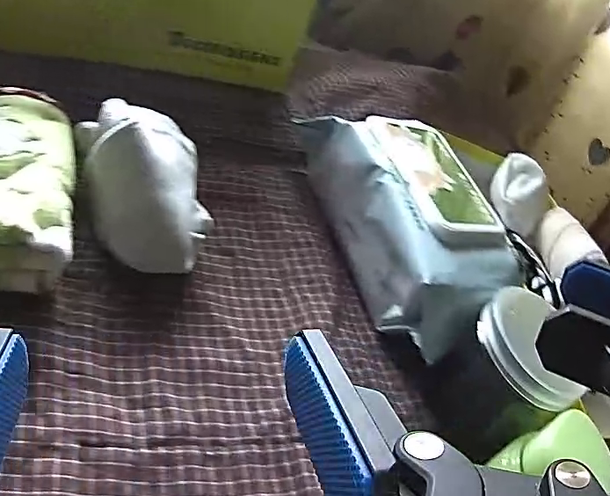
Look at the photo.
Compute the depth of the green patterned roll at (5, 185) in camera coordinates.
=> approximately 19.3 centimeters
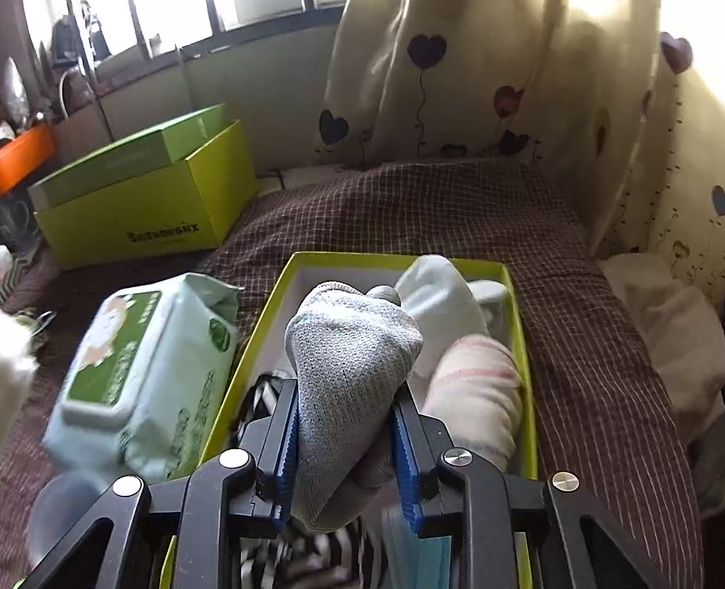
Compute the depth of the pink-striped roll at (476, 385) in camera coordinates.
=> approximately 15.2 centimeters
